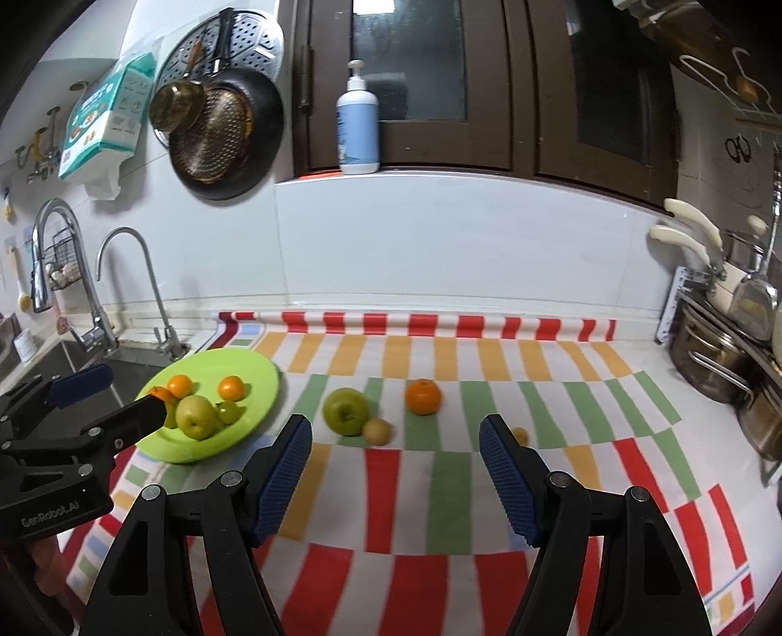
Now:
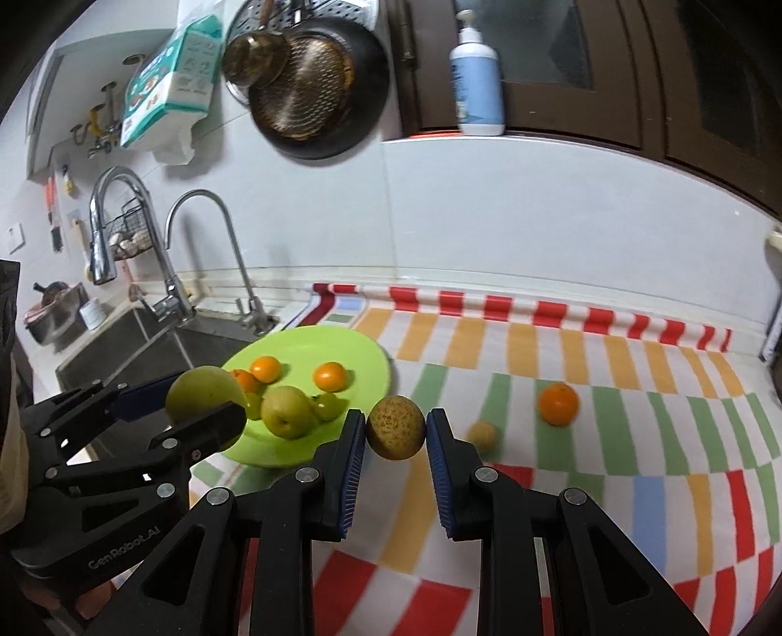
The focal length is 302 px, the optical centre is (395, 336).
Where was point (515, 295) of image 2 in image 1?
[391, 311]
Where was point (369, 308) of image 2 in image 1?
[267, 332]
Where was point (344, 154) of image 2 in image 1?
[244, 195]
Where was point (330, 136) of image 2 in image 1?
[232, 179]
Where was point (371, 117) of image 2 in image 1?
[266, 162]
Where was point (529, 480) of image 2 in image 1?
[397, 460]
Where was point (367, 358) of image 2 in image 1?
[262, 373]
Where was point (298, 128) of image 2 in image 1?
[206, 173]
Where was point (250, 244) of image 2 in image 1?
[165, 278]
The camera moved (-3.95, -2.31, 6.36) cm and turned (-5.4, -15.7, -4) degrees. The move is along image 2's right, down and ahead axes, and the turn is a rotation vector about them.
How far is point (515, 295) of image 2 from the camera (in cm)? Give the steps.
Match in image 1: (391, 311)
Lens distortion: too large to triangulate
Depth by eye ≈ 38.0 cm
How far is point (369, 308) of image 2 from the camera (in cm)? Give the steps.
Match in image 1: (267, 332)
Lens distortion: too large to triangulate
Depth by eye ≈ 47.0 cm
